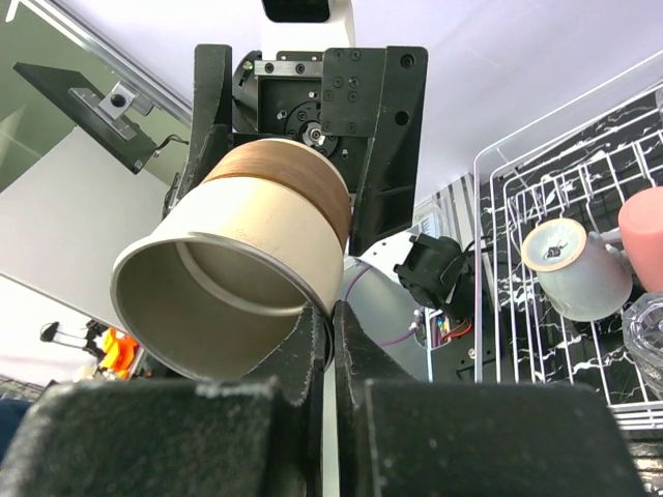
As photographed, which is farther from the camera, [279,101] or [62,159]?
[62,159]

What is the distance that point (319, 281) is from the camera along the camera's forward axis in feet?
0.42

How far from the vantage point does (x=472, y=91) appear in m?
0.69

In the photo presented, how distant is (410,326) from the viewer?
2.238ft

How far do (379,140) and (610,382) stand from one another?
391mm

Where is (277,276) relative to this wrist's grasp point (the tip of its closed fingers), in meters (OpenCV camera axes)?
(-0.022, -0.009, 0.019)

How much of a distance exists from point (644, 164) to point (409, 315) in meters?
0.40

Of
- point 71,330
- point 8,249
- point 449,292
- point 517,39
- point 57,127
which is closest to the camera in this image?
point 449,292

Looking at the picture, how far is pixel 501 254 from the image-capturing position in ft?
2.06

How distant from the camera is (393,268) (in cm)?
55.3

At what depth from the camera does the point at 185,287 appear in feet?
0.54

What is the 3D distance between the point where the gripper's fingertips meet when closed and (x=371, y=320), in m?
0.64

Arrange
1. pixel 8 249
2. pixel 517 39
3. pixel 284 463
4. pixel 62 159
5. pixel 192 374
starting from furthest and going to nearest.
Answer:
pixel 62 159 → pixel 8 249 → pixel 517 39 → pixel 192 374 → pixel 284 463

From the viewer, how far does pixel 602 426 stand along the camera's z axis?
0.103ft

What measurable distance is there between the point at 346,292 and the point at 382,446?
2.833ft

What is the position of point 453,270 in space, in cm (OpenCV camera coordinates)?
(15.4, 2.3, 53.0)

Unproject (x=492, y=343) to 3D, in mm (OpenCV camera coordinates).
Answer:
(214, 123, 551)

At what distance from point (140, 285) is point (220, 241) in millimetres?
51

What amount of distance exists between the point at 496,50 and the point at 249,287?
638 mm

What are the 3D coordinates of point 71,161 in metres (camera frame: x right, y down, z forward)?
(-1.460, -0.510, 2.224)

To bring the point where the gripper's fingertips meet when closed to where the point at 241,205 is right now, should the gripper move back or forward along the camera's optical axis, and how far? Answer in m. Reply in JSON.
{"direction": "back", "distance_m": 0.022}

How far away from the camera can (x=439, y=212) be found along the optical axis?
809 millimetres

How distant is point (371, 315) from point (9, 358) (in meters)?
3.53

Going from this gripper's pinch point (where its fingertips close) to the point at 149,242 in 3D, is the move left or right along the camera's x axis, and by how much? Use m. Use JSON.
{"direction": "left", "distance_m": 0.053}

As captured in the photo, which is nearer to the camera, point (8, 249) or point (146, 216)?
point (8, 249)

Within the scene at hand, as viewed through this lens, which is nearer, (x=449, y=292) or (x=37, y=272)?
(x=449, y=292)

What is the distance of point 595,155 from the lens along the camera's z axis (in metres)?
0.59
